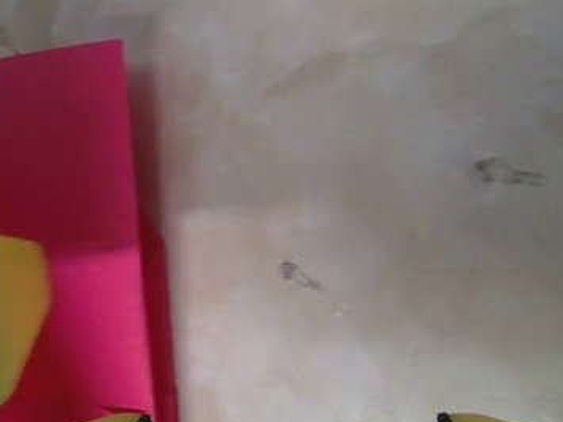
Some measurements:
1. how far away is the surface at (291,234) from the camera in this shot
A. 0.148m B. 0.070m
A
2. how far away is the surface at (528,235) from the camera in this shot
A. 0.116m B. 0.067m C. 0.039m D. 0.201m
A
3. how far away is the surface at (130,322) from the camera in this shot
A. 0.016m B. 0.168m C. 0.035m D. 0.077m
B
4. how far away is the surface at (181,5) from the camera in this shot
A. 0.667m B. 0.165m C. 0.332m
B
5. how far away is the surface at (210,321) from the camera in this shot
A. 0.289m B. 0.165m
B
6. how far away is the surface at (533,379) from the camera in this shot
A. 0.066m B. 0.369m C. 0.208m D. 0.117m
D
